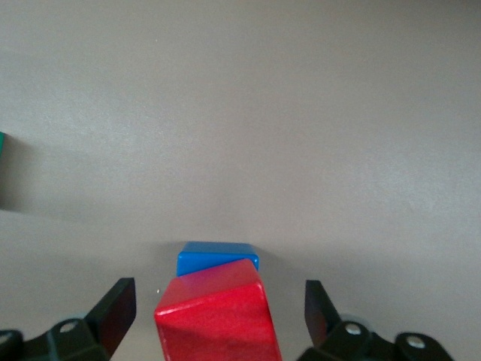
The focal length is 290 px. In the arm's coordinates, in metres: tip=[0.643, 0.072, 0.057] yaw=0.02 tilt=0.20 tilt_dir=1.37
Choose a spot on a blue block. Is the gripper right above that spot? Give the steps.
Blue block: pixel (217, 258)
Where the gripper would land: (223, 287)
Gap right in the picture ≈ -0.004 m
Gap up in the picture ≈ 0.014 m
Picture right, in the arm's axes = (cos(yaw), sin(yaw)) = (cos(0.02), sin(0.02)) = (1.000, 0.020)
Picture up, in the arm's axes = (-sin(yaw), cos(yaw)) = (-0.020, 1.000)
Move = gap right × picture right + gap up × picture up = -0.004 × (1.000, 0.020) + 0.014 × (-0.020, 1.000) = (-0.004, 0.014) m
New position = tip + move = (0.643, 0.072) + (-0.004, 0.014) = (0.639, 0.086) m
Length of the move = √((-0.004)² + 0.014²) = 0.015 m
Lined up (within 0.02 m)? 0.015 < 0.02, so yes
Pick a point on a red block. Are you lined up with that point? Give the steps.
Red block: pixel (217, 316)
Where the gripper would land: (223, 287)
Gap right in the picture ≈ -0.002 m
Gap up in the picture ≈ -0.005 m
Picture right, in the arm's axes = (cos(yaw), sin(yaw)) = (cos(0.02), sin(0.02)) = (1.000, 0.020)
Picture up, in the arm's axes = (-sin(yaw), cos(yaw)) = (-0.020, 1.000)
Move = gap right × picture right + gap up × picture up = -0.002 × (1.000, 0.020) + (-0.005) × (-0.020, 1.000) = (-0.002, -0.005) m
New position = tip + move = (0.643, 0.072) + (-0.002, -0.005) = (0.641, 0.067) m
Length of the move = √((-0.002)² + (-0.005)²) = 0.005 m
Lined up (within 0.02 m)? 0.005 < 0.02, so yes
